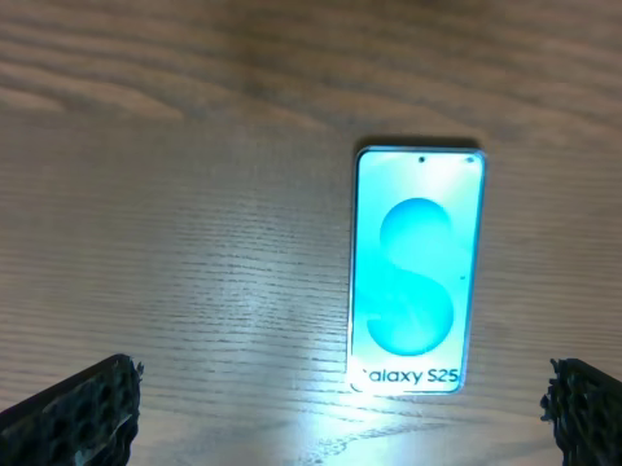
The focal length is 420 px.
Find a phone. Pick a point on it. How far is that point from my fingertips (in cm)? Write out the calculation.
Where the fingertips would meet: at (339, 382), depth ≈ 9.5 cm
Phone: at (419, 198), depth ≈ 22.4 cm
Ahead = object depth - fingertip depth = 22.4 - 9.5 = 12.9 cm
Right of the fingertips ≈ 4.1 cm
Down from the fingertips ≈ -5.2 cm
Distance = sqrt(ahead^2 + right^2 + down^2) = sqrt(12.9^2 + 4.1^2 + (-5.2)^2) = 14.5 cm
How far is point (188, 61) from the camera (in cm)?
20.9
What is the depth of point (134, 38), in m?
0.205
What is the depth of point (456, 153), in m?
0.222
